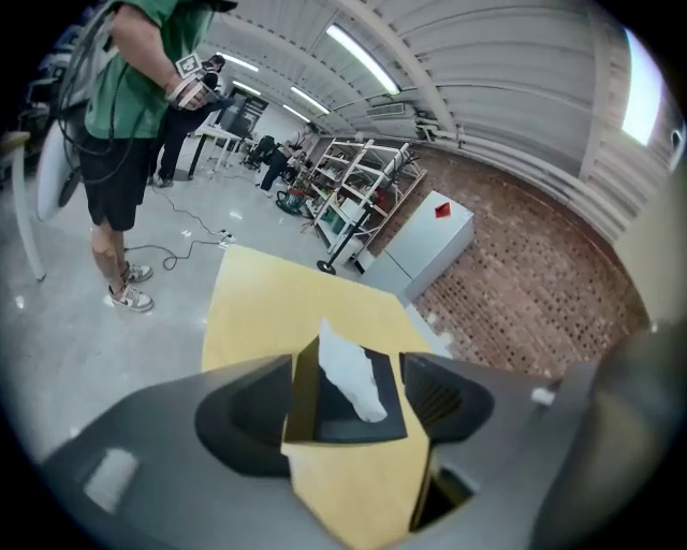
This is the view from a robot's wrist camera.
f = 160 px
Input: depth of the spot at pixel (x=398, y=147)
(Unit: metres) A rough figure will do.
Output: about 2.74 m
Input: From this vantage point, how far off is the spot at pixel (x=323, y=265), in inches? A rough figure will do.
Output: about 81 in
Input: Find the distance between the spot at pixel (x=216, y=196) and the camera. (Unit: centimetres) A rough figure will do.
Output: about 173 cm
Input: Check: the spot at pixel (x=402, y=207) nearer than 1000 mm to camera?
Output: no
